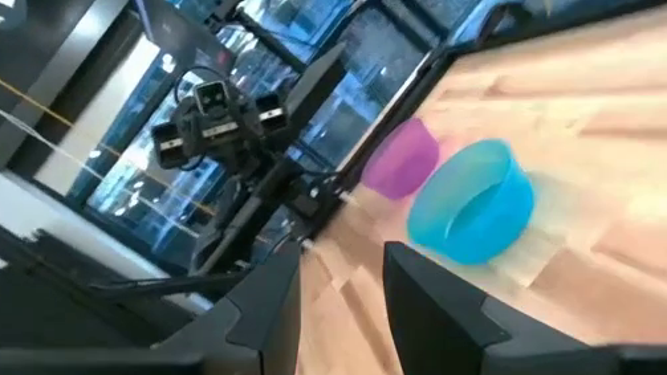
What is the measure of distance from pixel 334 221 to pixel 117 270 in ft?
10.385

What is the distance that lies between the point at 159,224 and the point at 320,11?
220.7 centimetres

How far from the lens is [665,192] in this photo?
28.6 centimetres

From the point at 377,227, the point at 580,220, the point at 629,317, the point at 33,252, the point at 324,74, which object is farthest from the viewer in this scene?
the point at 324,74

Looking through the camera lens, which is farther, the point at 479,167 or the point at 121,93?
the point at 121,93

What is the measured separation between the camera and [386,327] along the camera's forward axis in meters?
0.430

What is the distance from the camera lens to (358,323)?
0.476 metres

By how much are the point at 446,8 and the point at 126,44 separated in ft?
8.399

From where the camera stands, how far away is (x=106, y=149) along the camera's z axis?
3.364 meters

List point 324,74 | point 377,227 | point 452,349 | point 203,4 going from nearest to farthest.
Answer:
point 452,349, point 377,227, point 324,74, point 203,4

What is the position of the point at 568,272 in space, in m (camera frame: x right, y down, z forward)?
(0.160, 0.058, 0.304)

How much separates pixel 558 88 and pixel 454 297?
45.6 centimetres

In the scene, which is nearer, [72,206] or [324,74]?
[324,74]

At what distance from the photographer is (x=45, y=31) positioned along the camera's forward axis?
3072mm

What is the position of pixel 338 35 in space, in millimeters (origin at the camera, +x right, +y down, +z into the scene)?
(38, -1246, 3517)

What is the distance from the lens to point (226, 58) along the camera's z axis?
3.932ft

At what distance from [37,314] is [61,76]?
5.786 ft

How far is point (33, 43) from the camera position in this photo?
10.086 ft

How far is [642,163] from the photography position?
314 millimetres

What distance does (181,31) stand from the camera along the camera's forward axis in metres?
1.198

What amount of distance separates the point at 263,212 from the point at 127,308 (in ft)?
1.581

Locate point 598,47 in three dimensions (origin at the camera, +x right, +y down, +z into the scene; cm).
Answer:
(26.8, -14.3, 45.0)

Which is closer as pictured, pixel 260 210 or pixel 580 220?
pixel 580 220
